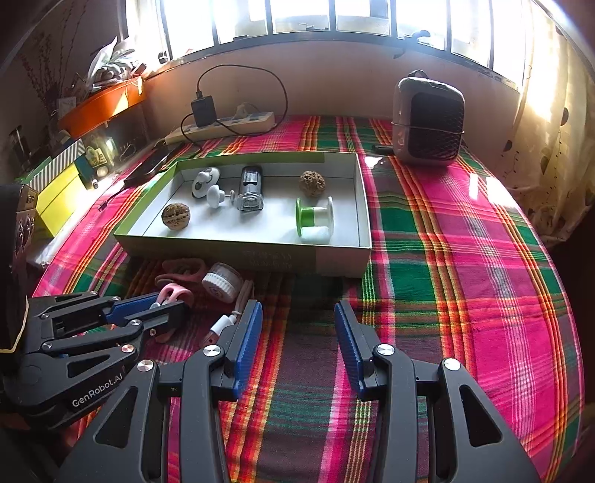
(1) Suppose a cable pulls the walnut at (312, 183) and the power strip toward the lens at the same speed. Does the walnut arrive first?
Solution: yes
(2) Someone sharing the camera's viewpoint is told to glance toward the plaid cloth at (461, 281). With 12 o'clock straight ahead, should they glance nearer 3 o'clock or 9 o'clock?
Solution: 3 o'clock
